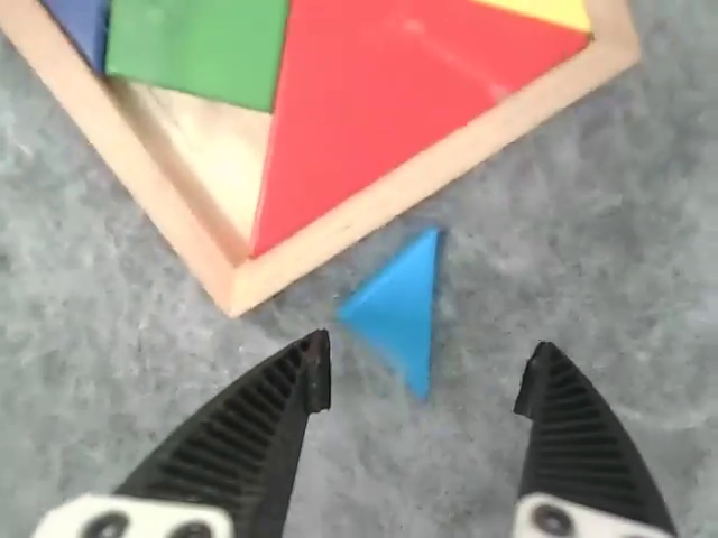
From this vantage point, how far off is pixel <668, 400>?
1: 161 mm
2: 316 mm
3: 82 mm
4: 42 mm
1
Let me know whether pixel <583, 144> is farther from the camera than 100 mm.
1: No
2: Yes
2
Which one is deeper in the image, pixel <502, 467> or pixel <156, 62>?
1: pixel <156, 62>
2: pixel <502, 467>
2
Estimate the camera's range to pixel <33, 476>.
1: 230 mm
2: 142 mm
2
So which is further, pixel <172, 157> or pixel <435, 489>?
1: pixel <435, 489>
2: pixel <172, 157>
1
